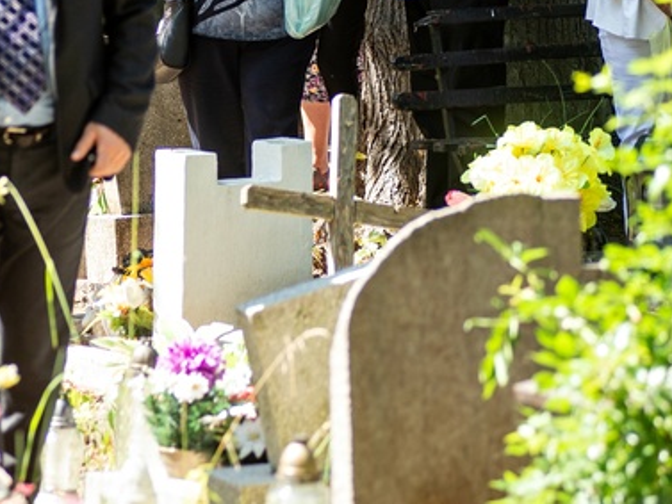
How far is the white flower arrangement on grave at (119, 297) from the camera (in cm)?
1393.7
